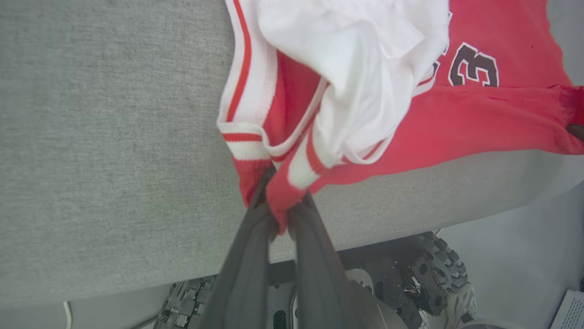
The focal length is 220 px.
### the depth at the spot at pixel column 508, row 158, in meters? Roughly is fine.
~0.27 m

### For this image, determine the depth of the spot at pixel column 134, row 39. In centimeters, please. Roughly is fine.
~13 cm

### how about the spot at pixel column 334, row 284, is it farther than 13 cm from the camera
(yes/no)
no

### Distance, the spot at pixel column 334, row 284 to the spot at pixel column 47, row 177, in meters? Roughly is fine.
~0.17 m

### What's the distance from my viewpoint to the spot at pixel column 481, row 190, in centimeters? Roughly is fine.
~27 cm

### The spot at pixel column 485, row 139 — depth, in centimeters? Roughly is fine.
~21 cm

